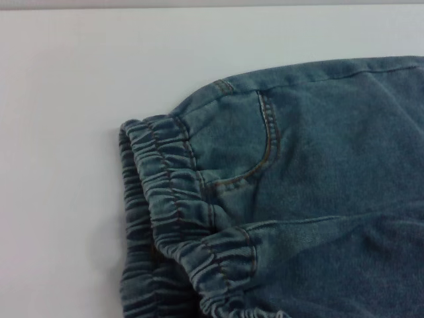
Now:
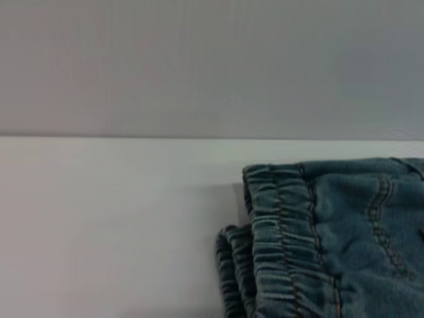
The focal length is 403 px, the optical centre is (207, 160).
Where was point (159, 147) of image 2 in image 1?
[90, 20]
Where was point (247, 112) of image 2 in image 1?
out of view
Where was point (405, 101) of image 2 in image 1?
out of view
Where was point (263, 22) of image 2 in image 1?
out of view
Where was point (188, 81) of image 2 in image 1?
out of view
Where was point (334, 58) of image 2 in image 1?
out of view
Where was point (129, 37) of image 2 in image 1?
out of view
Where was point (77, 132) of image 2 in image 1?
[10, 9]
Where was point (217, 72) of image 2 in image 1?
out of view
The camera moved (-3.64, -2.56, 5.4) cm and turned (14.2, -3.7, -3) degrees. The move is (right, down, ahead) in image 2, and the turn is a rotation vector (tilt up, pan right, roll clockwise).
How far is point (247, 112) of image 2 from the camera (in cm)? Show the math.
In image 1: out of view, so can't triangulate
Depth by eye ≈ 35.1 cm
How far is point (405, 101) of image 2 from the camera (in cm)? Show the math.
In image 1: out of view, so can't triangulate
Depth by eye ≈ 36.3 cm
